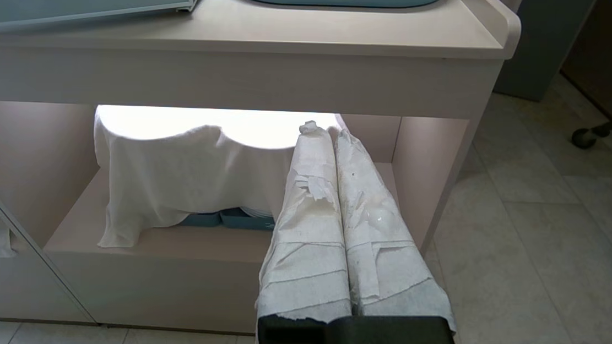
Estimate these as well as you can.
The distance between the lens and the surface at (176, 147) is 70.7 centimeters.
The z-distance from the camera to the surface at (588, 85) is 198.0 centimeters.
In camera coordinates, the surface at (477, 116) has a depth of 50.2 centimeters.
